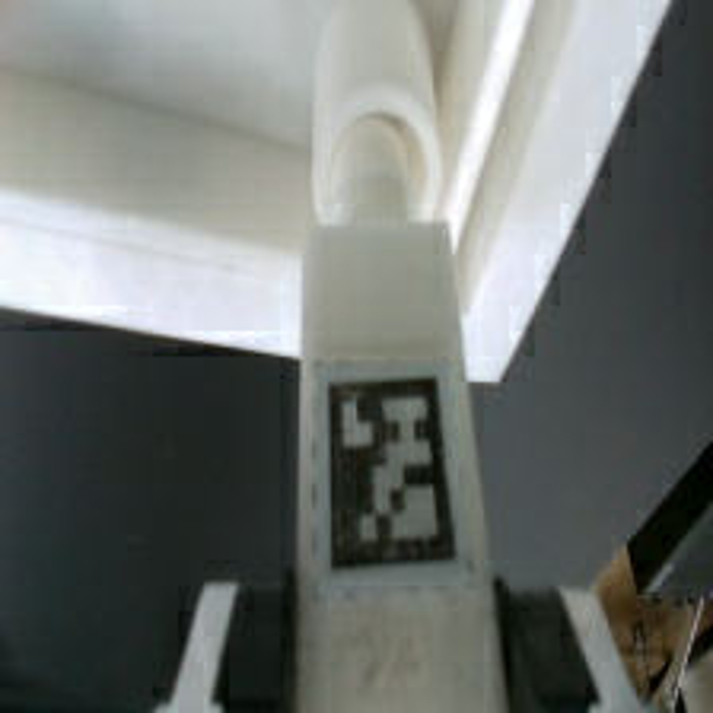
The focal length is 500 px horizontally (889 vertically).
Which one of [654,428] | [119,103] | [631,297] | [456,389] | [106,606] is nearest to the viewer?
[456,389]

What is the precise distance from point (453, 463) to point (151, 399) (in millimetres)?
174

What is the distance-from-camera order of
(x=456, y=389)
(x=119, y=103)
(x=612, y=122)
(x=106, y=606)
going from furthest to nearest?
(x=106, y=606) → (x=119, y=103) → (x=612, y=122) → (x=456, y=389)

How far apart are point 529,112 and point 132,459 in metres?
0.196

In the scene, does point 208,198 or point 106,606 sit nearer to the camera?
point 208,198

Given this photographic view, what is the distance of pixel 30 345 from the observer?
19.5cm

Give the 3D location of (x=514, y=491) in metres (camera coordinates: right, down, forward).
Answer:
(0.080, 0.042, 0.265)

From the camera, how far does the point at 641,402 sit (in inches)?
9.13

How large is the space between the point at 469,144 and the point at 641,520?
0.729 feet

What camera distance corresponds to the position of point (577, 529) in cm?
29.0

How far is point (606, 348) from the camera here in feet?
0.697

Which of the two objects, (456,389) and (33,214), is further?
(33,214)

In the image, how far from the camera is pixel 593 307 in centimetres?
19.9

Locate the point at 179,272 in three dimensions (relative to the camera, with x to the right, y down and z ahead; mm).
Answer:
(-51, -12, 140)

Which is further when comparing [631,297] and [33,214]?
[631,297]

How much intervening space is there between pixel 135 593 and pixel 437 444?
0.279 m

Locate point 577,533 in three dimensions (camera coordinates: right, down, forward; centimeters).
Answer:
(12.5, 5.9, 29.1)

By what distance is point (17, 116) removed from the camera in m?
0.135

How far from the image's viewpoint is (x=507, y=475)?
0.843 ft

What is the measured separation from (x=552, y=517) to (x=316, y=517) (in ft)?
0.788

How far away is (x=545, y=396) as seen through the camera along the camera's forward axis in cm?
22.6

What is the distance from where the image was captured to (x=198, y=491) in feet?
0.822
